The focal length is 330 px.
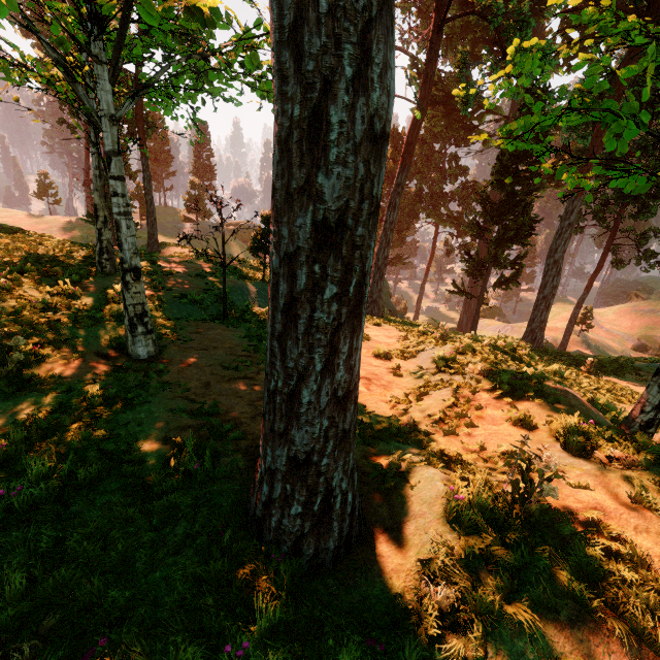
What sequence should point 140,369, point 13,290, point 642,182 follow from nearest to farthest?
1. point 642,182
2. point 140,369
3. point 13,290

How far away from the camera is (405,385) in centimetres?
851

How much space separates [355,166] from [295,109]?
553 millimetres

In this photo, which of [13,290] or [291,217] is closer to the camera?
[291,217]

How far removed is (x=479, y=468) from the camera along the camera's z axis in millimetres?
4602

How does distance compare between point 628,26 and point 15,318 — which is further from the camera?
point 15,318

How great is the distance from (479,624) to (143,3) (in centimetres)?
932

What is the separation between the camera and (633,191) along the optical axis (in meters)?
5.64

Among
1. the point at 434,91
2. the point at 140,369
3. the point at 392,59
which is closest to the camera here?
the point at 392,59

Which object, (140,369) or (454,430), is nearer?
(454,430)

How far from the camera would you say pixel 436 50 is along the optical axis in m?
14.0

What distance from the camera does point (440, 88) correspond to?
91.2 feet

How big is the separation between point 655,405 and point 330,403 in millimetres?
5412

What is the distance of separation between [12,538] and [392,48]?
574 cm

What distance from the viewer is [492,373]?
7.81m

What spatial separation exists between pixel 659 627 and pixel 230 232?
6254 centimetres

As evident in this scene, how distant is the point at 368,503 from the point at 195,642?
2.25 m

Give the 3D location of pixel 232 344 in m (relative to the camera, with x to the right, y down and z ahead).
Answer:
(-2.81, 0.43, 9.52)

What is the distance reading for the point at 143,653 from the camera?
8.67 feet

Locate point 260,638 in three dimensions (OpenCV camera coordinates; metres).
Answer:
(-0.57, 2.52, 2.69)

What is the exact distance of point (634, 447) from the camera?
4.86m

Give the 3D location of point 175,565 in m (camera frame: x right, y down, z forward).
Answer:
(-1.56, 2.39, 3.35)

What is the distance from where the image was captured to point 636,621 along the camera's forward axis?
9.04 ft
